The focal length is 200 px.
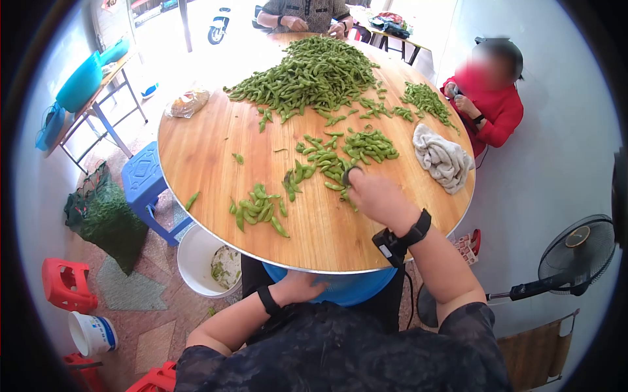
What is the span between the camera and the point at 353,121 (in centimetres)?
52.9

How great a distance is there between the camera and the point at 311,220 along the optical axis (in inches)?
15.36

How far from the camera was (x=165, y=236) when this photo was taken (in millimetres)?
907

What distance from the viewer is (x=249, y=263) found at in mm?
578

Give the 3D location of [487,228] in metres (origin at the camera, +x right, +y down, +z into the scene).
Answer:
(1.159, 0.209, 1.038)

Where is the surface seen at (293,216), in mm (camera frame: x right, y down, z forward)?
(-54, 35, 389)

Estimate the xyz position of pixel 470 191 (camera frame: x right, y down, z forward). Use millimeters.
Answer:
(472, -21, 508)

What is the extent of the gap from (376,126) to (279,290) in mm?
489

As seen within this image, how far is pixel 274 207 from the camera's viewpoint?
0.386m

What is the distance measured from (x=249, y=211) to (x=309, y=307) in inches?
9.34

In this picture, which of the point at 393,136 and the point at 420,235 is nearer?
the point at 420,235

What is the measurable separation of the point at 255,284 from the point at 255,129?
43.3 centimetres

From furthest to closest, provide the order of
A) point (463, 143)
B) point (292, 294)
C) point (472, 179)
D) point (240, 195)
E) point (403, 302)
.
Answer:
1. point (403, 302)
2. point (463, 143)
3. point (472, 179)
4. point (240, 195)
5. point (292, 294)

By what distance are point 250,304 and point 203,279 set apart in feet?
2.257

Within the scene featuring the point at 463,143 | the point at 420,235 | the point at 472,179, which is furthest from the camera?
the point at 463,143

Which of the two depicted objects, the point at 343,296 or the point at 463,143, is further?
the point at 463,143

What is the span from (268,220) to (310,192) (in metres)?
0.104

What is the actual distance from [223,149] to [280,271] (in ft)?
1.065

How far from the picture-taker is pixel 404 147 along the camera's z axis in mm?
526

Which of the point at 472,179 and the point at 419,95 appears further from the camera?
the point at 419,95

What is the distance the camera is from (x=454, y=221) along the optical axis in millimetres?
448

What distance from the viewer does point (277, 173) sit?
0.422m

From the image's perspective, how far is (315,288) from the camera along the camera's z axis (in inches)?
15.17
